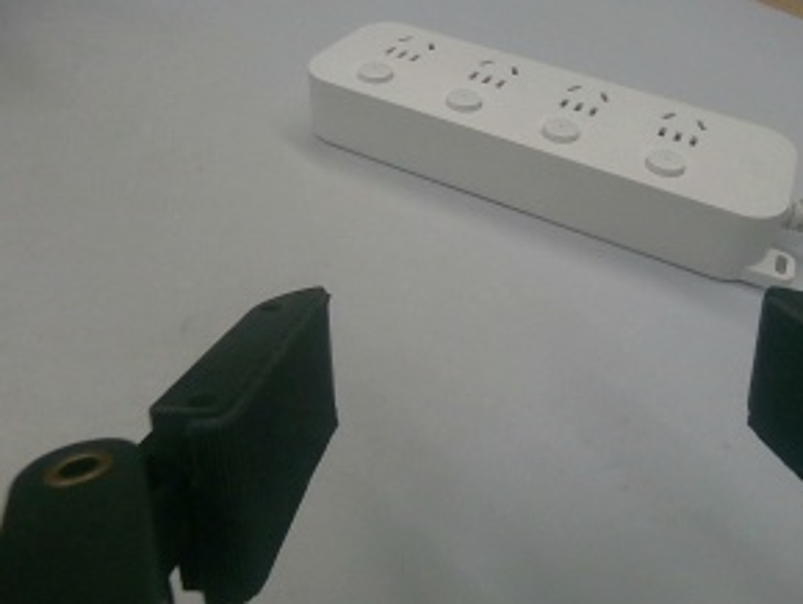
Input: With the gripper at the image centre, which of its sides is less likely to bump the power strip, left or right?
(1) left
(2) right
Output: (1)
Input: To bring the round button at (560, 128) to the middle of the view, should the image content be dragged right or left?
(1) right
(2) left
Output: (2)
